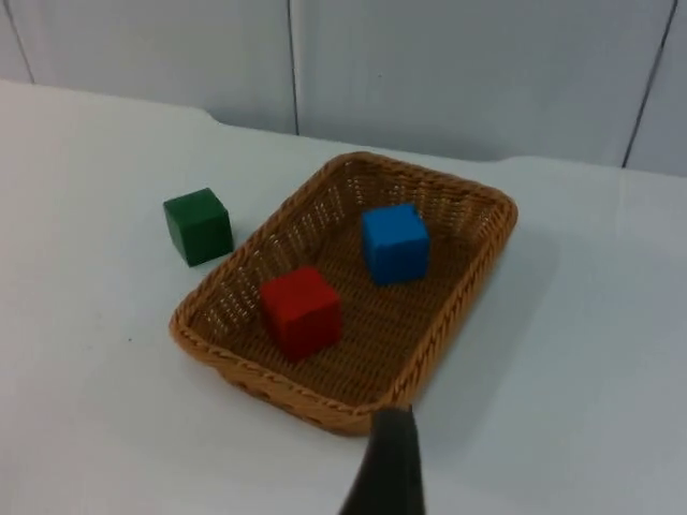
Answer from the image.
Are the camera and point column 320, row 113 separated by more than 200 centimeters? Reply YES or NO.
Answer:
NO
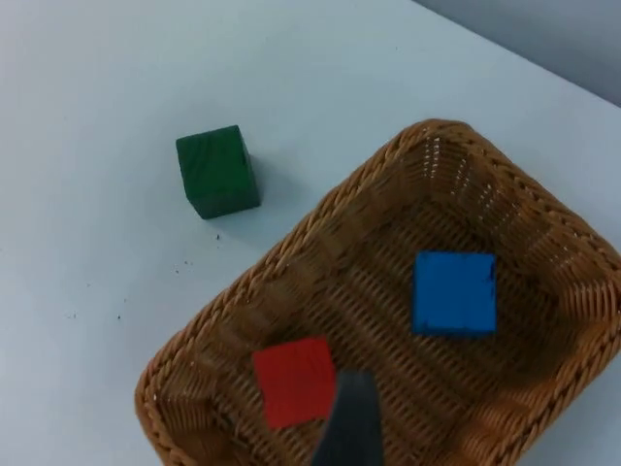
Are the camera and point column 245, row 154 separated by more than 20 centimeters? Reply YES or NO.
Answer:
YES
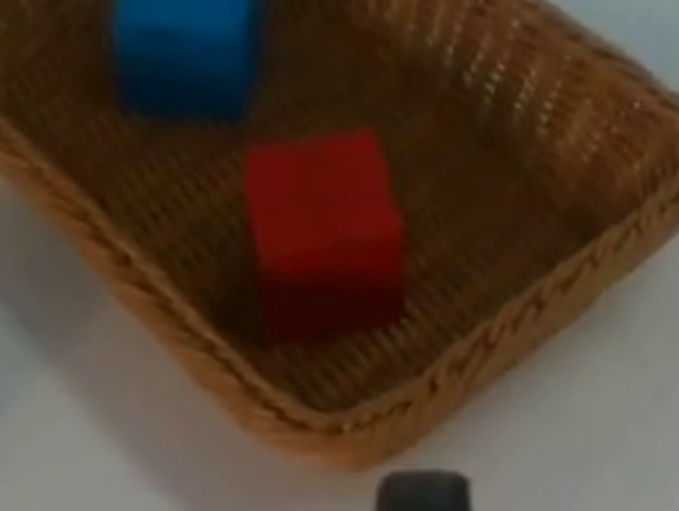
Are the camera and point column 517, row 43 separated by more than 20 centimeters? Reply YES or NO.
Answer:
YES
